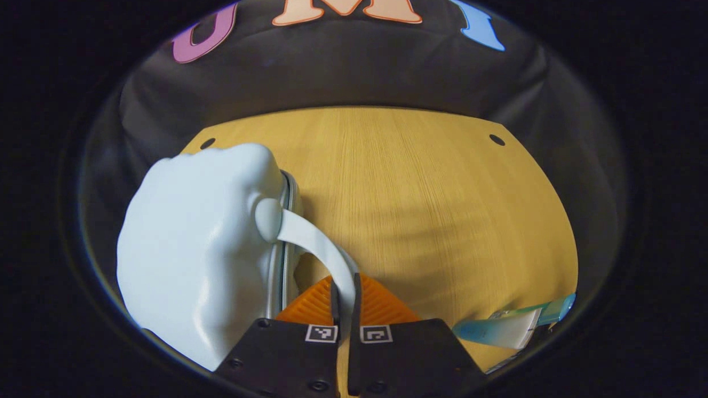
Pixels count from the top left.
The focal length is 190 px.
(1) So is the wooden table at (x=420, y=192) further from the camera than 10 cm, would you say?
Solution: Yes.
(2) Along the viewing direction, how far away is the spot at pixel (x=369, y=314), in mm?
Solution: 84
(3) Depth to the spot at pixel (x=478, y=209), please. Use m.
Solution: 0.237
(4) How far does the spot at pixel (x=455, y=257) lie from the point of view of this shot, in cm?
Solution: 19.7
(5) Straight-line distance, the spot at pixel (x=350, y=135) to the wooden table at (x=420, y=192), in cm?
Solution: 19.2
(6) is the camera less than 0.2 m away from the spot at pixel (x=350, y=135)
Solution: No.
